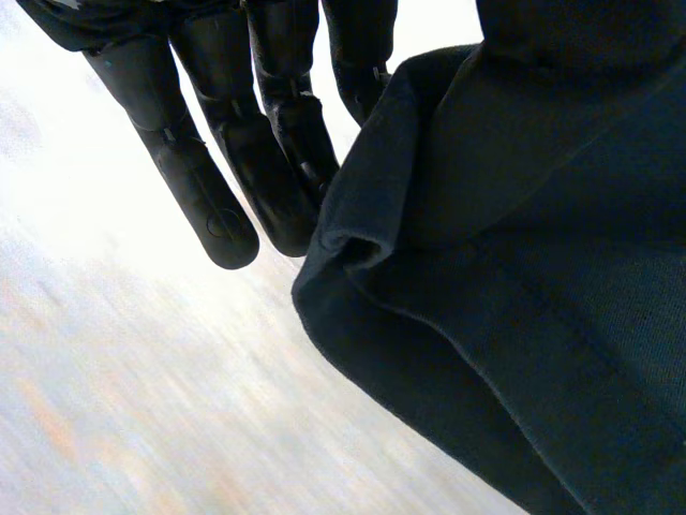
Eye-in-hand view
Input: Are the camera and pixel x=29, y=91 separated by more than 1300 mm?
Output: no
Input: Give me the depth of pixel x=27, y=408.
Output: It's roughly 479 mm from the lens.
Input: What distance is pixel x=315, y=361 from the camera at?
Output: I'd estimate 536 mm.
Input: Compute the depth of pixel x=262, y=497 in camera coordinates.
Output: The camera is 461 mm from pixel x=262, y=497.
Input: the depth at pixel x=307, y=358?
Output: Maybe 537 mm.
Input: Compute the depth of pixel x=287, y=381 in camera coordinates.
Output: I'd say 521 mm.
Input: Estimate the distance that separates pixel x=262, y=497 and pixel x=307, y=358.
Output: Somewhere around 161 mm.
